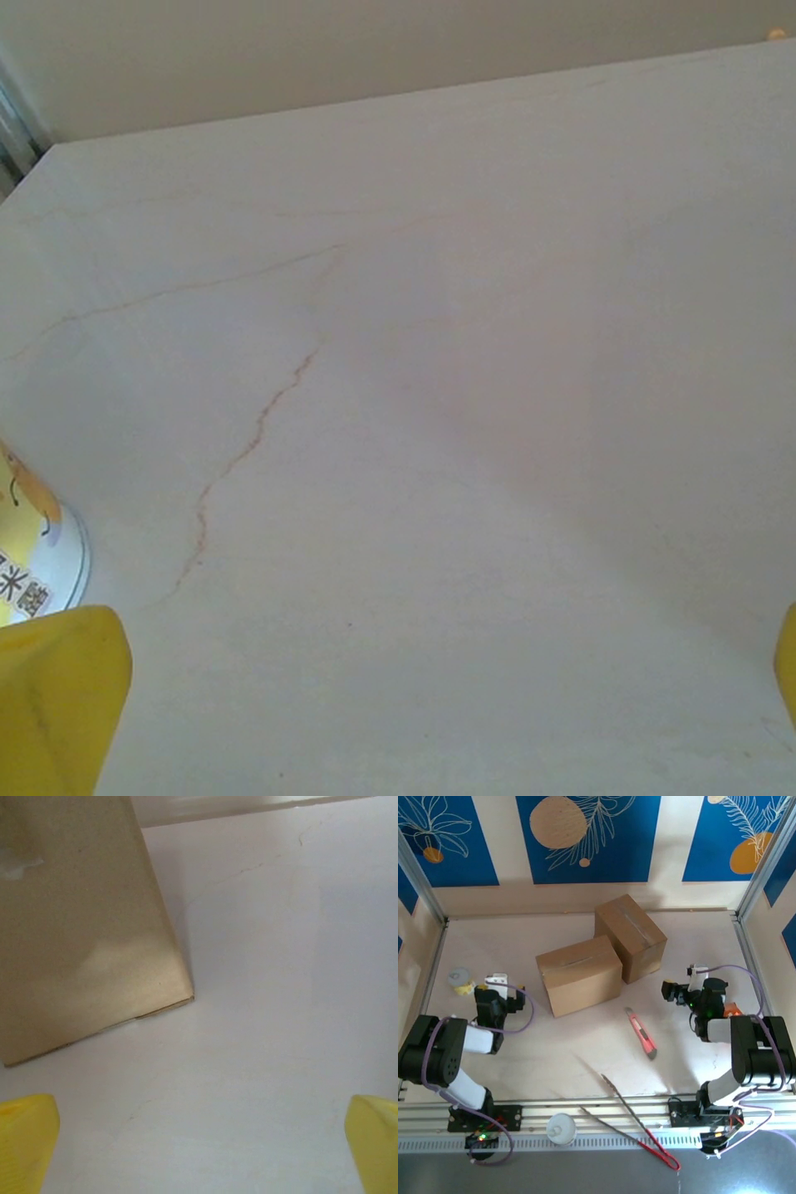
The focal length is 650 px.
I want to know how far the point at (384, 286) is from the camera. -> Looks like 26.4 centimetres.
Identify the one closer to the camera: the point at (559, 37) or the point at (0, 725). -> That's the point at (0, 725).
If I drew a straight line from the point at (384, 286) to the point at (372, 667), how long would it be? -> Looks like 15.2 centimetres.
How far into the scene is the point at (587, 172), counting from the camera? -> Estimated at 29.5 centimetres.
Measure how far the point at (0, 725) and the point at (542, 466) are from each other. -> Just about 14.6 centimetres.
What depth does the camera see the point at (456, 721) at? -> Around 14.7 centimetres.
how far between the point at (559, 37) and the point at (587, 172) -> They're about 15.2 centimetres apart.
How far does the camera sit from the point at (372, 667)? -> Approximately 16.0 centimetres.
